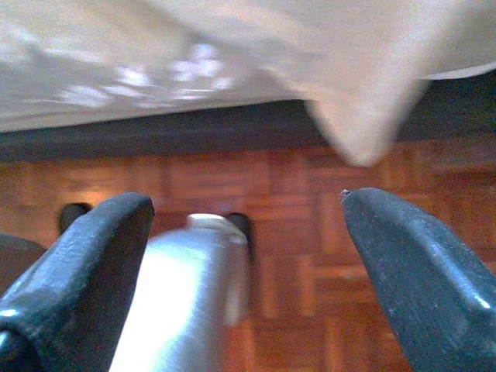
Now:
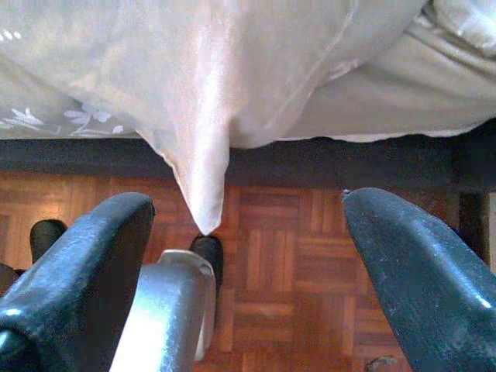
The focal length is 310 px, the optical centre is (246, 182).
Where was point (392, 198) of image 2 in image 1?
on the gripper
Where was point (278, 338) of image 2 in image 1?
[360, 299]
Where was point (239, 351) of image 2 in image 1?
[321, 315]
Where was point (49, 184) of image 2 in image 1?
[116, 167]
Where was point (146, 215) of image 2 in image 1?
on the gripper
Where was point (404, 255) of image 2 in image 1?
on the gripper
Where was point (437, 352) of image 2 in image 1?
on the gripper
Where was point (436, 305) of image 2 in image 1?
on the gripper
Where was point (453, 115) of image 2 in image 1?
out of view
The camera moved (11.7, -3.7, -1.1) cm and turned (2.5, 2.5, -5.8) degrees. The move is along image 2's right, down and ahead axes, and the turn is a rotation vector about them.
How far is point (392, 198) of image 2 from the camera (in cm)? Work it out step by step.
In image 1: it moves with the camera, so can't triangulate
Depth by eye ≈ 8.5 cm
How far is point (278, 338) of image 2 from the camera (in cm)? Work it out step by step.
In image 1: (360, 299)
Lens distortion: small
Without the rotation = (360, 299) rotated by (-2.5, -2.5, 5.8) degrees = (334, 323)
Disparity in x = 334 - 278 = 56 px
Pixels from centre = 334 - 246 = 88 px
Depth = (focal length · move right - pixels from centre · move ahead) / disparity = (310 · 11.7 - 88 · (-1.1)) / 56 = (3627 - (-96.8)) / 56 = 3723.8 / 56 = 66.5 cm
